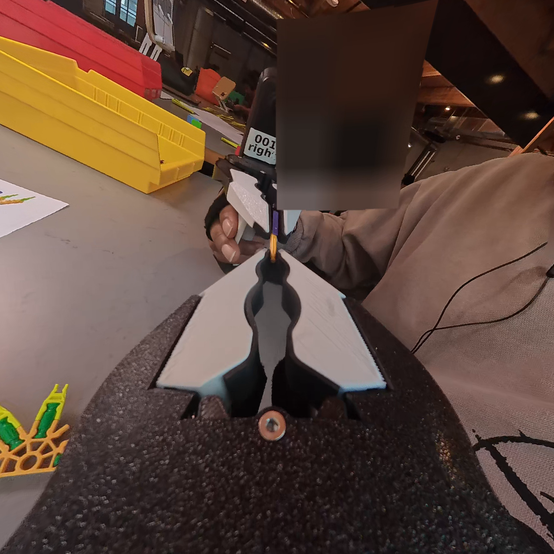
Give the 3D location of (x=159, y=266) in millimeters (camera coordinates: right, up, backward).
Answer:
(-143, 13, -284)

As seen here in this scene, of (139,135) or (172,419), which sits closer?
(172,419)

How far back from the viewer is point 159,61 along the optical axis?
3.943ft

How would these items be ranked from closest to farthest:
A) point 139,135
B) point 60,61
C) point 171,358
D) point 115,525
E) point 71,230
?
1. point 115,525
2. point 171,358
3. point 71,230
4. point 139,135
5. point 60,61

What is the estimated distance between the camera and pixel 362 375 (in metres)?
0.07

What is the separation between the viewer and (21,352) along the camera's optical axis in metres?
0.16

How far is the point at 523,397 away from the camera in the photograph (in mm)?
175

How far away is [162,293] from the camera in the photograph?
0.832ft

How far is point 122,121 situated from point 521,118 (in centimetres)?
556.0

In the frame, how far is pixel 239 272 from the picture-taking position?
0.364 ft

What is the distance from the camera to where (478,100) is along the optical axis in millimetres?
3500

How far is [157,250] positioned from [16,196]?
157 millimetres

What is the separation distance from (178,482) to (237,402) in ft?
0.56

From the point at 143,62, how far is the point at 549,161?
2.911 ft

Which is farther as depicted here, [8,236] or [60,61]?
[60,61]

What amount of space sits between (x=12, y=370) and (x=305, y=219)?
0.35m

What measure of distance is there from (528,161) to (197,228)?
44.4 centimetres

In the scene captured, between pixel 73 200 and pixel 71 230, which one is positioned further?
pixel 73 200

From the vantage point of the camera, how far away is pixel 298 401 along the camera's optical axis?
0.21 meters

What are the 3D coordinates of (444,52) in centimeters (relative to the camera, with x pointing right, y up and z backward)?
(224.7, 301.1, -314.9)

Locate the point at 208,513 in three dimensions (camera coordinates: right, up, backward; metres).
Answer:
(-0.012, -0.041, -0.040)

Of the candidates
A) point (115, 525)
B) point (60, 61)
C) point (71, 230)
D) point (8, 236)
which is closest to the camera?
point (115, 525)

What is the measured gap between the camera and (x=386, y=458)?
1.86 inches
